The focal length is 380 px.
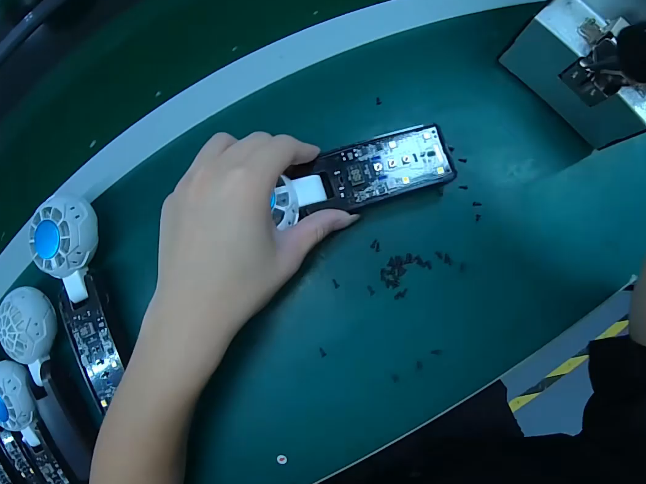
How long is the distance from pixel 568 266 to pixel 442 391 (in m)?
0.150

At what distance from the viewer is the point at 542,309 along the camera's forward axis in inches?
10.36

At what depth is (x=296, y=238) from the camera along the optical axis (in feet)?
0.724

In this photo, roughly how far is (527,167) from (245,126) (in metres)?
0.234

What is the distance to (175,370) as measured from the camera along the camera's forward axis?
179 mm

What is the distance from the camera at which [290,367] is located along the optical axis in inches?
10.73

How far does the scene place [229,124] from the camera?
295mm

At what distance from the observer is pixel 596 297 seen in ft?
0.857

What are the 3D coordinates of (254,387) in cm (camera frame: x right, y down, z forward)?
(-5.7, 10.7, 27.1)

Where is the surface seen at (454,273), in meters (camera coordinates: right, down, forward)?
(0.099, 0.024, 0.272)

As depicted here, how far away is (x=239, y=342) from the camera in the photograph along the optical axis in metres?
0.275

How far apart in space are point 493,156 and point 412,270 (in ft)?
0.376

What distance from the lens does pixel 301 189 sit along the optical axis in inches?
9.93

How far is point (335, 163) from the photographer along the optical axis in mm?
256

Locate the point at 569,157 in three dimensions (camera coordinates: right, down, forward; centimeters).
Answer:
(20.8, -8.2, 27.3)
